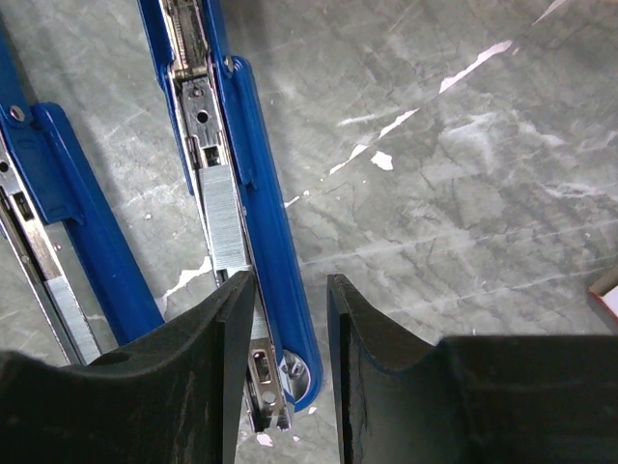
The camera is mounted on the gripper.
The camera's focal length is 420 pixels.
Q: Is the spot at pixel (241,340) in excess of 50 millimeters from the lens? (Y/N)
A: Y
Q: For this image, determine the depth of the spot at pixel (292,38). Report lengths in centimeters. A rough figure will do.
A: 16 centimeters
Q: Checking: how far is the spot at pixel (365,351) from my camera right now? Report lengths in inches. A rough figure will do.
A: 3 inches
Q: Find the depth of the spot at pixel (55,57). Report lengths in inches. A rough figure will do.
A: 7 inches
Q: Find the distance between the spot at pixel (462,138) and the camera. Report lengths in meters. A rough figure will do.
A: 0.16 meters
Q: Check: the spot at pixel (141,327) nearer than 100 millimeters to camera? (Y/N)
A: N
